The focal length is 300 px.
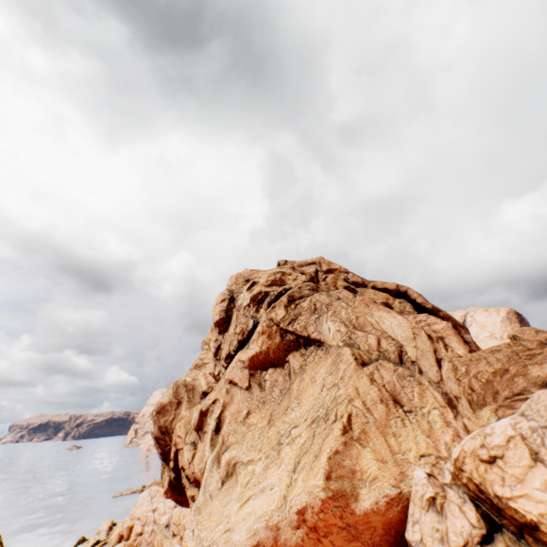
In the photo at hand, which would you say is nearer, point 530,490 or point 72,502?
point 530,490

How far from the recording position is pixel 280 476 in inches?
670

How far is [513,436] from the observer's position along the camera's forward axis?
13962 mm

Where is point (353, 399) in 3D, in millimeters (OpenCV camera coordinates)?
(5143, 8229, 19262)

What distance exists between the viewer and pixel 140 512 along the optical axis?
150 feet

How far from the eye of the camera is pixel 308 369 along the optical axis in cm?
2336

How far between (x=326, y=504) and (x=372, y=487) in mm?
2879

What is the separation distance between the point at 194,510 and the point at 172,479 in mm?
10369

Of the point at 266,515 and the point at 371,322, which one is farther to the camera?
the point at 371,322

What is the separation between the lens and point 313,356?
24415 mm

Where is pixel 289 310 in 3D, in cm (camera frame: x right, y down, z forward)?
(145, 357, 2700)

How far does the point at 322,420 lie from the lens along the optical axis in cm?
1879

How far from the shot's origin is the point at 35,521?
67.2 metres

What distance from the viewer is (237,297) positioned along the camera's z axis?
30.7 meters

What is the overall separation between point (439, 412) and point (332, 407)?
7146 mm

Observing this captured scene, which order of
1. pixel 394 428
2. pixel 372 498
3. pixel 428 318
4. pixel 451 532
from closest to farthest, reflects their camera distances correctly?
1. pixel 451 532
2. pixel 372 498
3. pixel 394 428
4. pixel 428 318

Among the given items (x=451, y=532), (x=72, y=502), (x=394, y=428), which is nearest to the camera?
(x=451, y=532)

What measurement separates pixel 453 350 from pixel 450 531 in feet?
54.3

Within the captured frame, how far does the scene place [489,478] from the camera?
13.3 m

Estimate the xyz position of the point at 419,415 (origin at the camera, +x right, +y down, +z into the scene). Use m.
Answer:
(9.38, 9.26, 19.22)

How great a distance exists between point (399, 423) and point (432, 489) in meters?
3.97

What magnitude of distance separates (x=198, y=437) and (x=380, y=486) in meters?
14.9
